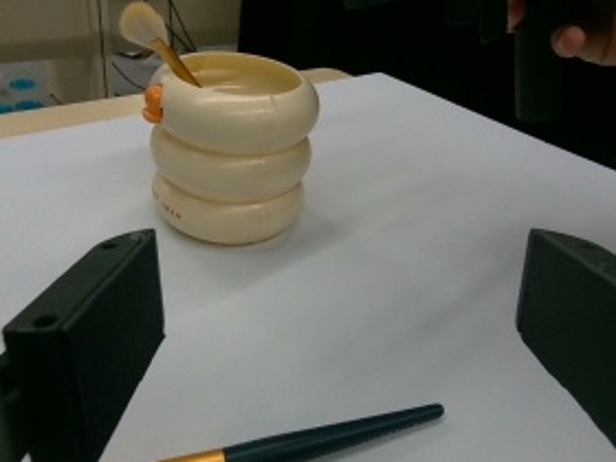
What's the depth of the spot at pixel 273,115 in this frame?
25.8 cm

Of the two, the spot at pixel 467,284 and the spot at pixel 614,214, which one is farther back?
the spot at pixel 614,214

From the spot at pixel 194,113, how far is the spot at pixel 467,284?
20.0 cm

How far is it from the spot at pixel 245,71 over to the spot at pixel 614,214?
34.4 cm

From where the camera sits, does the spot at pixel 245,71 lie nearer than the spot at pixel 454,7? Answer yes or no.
no

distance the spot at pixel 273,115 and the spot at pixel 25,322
20.9 cm

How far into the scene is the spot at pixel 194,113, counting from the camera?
25.3 cm

